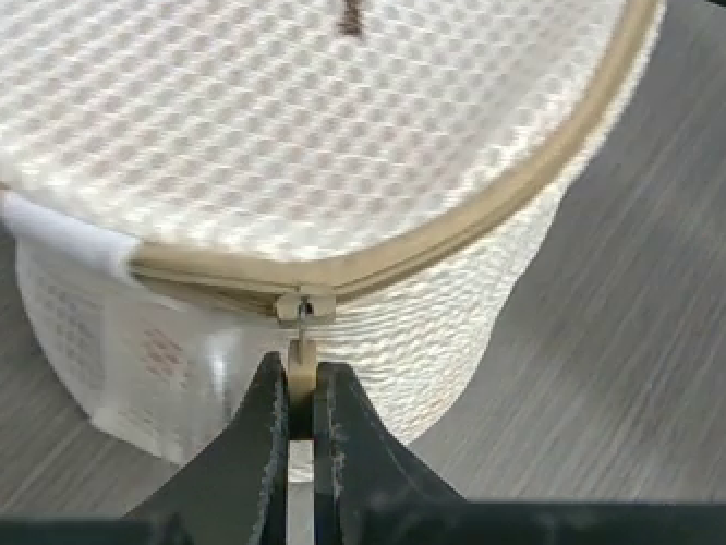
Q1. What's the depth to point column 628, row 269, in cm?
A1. The camera sees point column 628, row 269 at a depth of 36.3 cm.

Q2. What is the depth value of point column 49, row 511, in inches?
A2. From the viewpoint of this photo, point column 49, row 511 is 10.2 in away.

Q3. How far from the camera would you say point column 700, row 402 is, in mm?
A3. From the viewpoint of this photo, point column 700, row 402 is 351 mm away.

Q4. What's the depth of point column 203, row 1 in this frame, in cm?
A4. Seen from the camera, point column 203, row 1 lies at a depth of 16.1 cm.

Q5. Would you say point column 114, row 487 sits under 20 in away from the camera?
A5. yes

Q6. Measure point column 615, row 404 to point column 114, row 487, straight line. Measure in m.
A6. A string stretched from point column 615, row 404 to point column 114, row 487 would measure 0.192 m.

